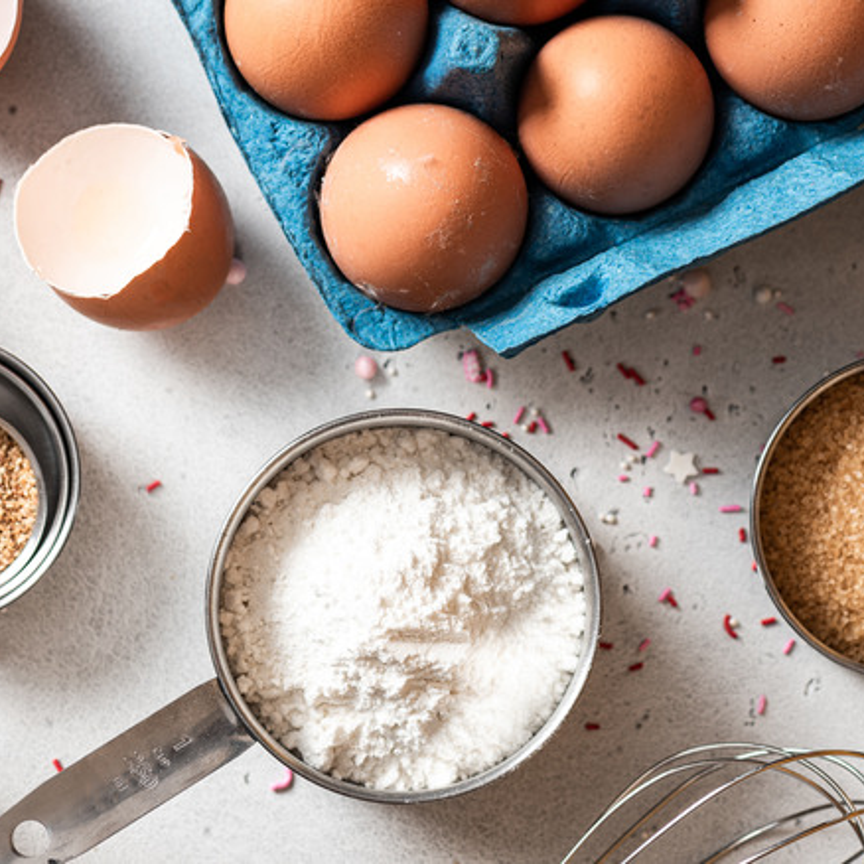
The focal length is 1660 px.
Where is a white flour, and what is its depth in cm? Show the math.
Pixel: (403, 610)
Endpoints: (233, 547), (573, 669)
Apparent size = √((573 − 233)² + (669 − 547)²) = 361 px
Actual size ≈ 7.6 cm
Depth = focal length × actual size ÷ apparent size = 1660 × 7.6 ÷ 361 = 34.9 cm
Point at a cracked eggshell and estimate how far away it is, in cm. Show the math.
Pixel: (125, 225)
Endpoints: (28, 170), (223, 281)
Apparent size = √((223 − 28)² + (281 − 170)²) = 224 px
Actual size ≈ 4.8 cm
Depth = focal length × actual size ÷ apparent size = 1660 × 4.8 ÷ 224 = 35.6 cm
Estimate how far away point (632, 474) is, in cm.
37.5
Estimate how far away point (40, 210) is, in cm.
35.7
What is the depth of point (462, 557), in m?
0.34
